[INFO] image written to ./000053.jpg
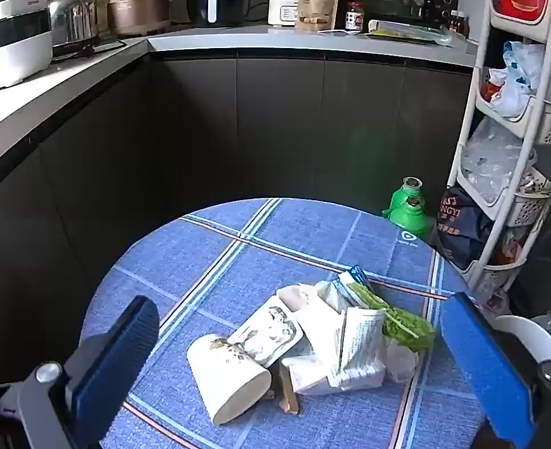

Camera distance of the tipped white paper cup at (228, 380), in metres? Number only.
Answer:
0.318
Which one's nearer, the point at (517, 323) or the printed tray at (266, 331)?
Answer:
printed tray at (266, 331)
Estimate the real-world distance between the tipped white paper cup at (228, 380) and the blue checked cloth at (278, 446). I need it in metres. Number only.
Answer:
0.090
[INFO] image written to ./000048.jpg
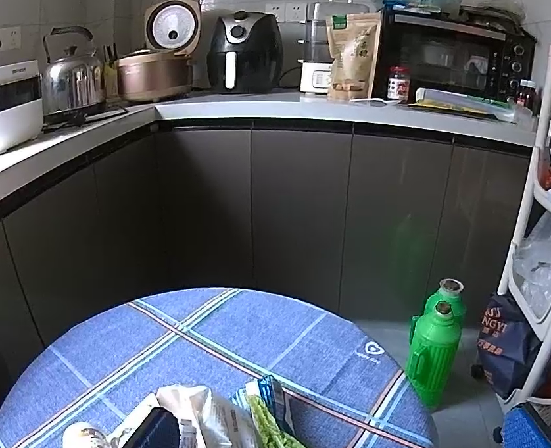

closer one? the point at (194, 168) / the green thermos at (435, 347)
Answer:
green thermos at (435, 347)
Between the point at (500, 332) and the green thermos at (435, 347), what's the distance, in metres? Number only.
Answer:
0.195
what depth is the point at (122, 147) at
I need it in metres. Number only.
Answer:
1.073
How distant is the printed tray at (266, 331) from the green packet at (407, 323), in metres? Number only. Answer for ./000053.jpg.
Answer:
0.164
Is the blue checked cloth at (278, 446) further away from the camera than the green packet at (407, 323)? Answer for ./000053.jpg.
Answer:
No.
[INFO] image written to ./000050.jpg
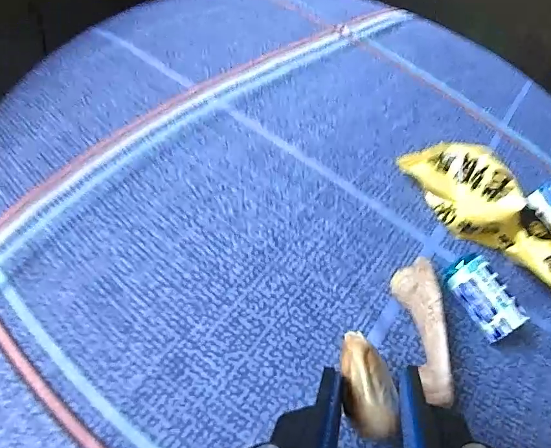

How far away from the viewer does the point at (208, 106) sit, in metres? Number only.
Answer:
0.228
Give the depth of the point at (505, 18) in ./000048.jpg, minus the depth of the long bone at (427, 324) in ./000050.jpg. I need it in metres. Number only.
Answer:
0.999
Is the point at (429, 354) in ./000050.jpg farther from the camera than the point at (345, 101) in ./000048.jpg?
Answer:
No.
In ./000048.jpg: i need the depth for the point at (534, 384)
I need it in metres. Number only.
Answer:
0.782
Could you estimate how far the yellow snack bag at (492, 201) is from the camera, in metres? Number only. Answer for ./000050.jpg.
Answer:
0.177
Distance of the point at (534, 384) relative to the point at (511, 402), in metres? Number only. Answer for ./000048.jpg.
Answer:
0.109
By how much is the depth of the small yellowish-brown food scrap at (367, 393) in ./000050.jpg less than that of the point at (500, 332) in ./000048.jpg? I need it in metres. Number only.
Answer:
0.814
